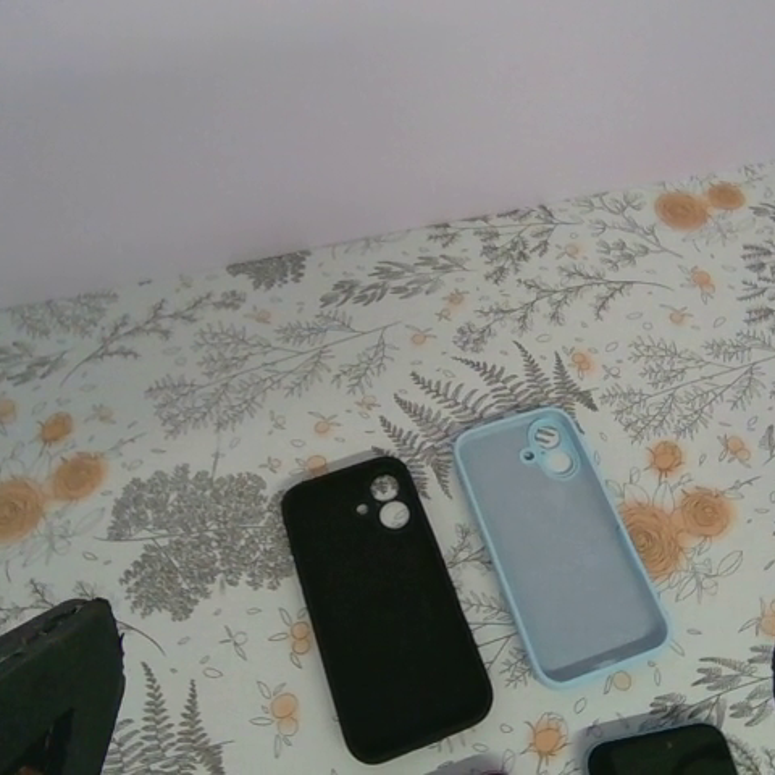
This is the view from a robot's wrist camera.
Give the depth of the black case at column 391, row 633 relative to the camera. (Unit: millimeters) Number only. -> 363
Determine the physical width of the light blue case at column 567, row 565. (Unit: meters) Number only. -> 0.076
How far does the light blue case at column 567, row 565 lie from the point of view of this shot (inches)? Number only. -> 15.2
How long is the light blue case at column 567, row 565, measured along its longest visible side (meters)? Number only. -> 0.152
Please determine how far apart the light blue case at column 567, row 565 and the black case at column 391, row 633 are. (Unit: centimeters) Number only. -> 10.3
